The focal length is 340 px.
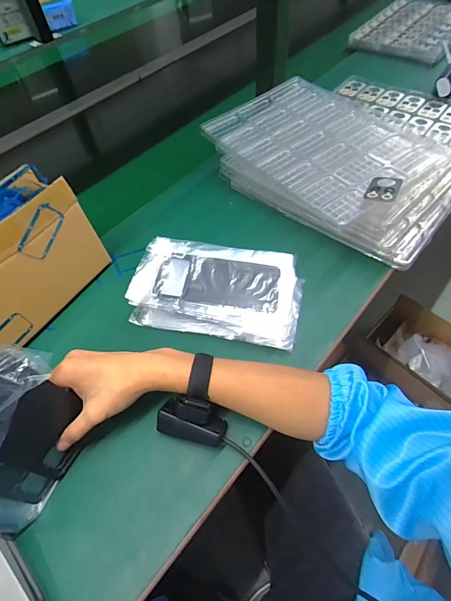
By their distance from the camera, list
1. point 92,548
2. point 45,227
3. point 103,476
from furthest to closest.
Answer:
point 45,227, point 103,476, point 92,548

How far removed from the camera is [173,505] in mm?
338

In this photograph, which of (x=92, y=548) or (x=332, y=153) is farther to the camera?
(x=332, y=153)

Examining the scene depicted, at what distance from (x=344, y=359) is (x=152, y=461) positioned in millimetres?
819

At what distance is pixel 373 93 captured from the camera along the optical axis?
0.71m

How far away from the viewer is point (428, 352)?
3.389 feet

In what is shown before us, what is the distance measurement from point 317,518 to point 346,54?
3.299ft

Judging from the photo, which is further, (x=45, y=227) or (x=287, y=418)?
(x=45, y=227)

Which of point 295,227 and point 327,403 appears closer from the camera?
point 327,403

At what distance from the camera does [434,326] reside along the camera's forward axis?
3.440 feet

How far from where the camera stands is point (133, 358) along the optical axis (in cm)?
35.2

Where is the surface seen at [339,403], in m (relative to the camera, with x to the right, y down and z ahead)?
(0.109, 0.098, 0.331)

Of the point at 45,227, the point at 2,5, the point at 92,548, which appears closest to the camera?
the point at 92,548

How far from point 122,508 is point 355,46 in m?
1.05

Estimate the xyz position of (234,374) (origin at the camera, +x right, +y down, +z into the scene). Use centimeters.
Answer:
(0.9, 7.6, 34.9)

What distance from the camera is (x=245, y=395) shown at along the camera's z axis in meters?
0.34

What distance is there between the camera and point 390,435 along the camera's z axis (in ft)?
1.00

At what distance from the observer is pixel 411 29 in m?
0.81

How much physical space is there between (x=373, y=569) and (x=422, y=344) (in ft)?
2.46

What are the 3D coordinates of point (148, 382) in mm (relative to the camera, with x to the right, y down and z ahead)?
(-78, 82, 342)

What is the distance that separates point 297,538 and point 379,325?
0.69 m

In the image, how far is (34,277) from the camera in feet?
1.35

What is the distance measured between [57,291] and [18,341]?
0.08 meters
